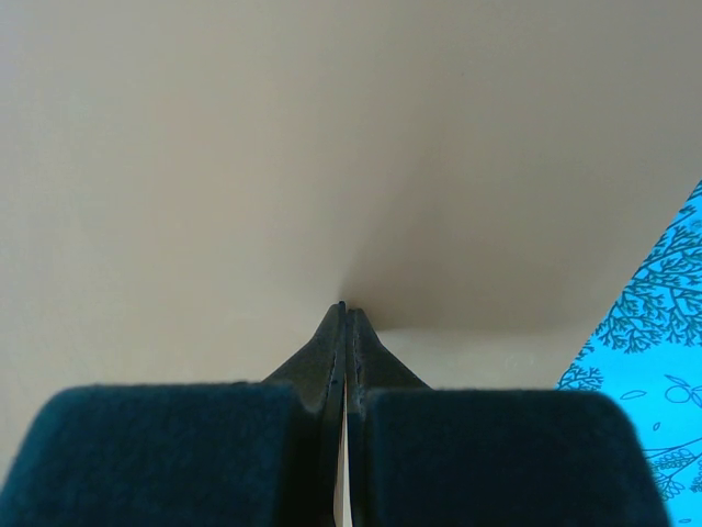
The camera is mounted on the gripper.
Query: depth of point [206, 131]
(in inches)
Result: 5.8 in.
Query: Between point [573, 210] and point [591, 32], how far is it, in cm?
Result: Somewhere around 4.3 cm.
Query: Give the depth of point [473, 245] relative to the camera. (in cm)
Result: I'd estimate 12.7 cm.
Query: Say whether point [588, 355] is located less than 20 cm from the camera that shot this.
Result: yes
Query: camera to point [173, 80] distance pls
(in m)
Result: It's about 0.145 m away.
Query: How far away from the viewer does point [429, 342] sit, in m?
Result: Close to 0.143 m.
